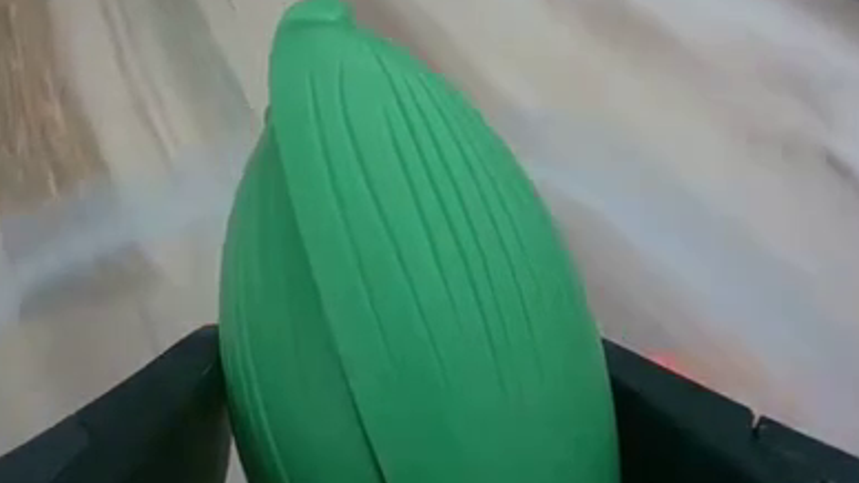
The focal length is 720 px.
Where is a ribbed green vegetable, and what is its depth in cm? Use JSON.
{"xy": [417, 368], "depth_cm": 7.1}
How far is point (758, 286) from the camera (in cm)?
20.3
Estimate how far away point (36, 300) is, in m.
0.196
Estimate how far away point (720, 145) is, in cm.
24.4
